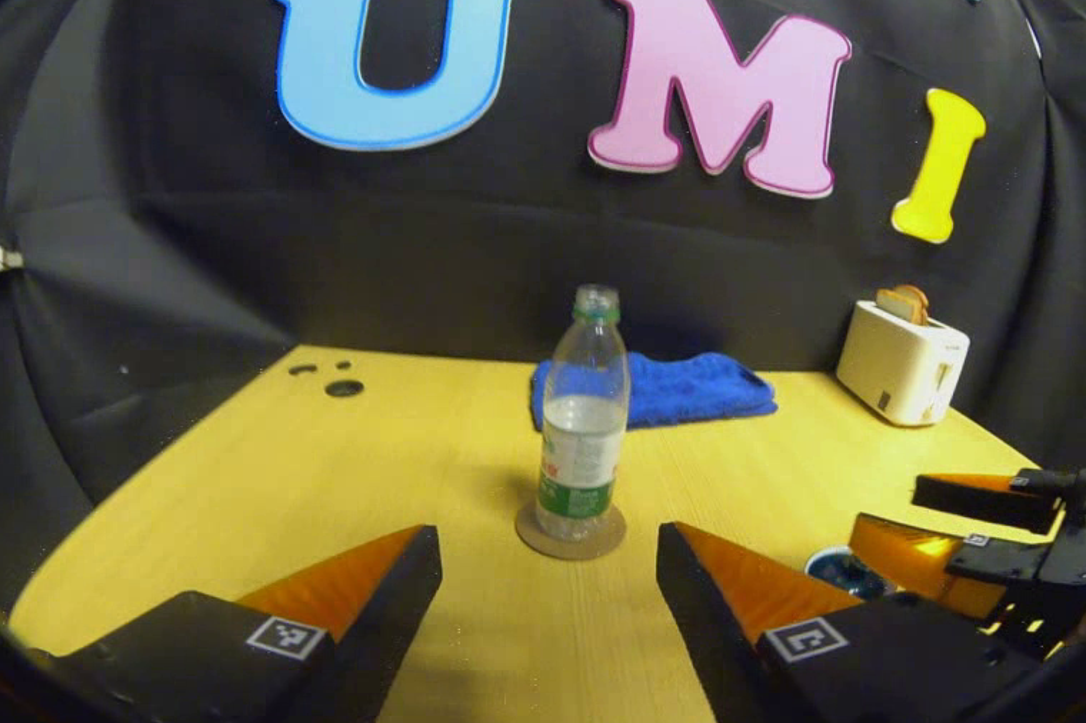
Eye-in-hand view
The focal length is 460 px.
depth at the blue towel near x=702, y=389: 10 inches
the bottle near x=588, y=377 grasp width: 1 inch
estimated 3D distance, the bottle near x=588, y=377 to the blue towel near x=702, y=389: 6 inches
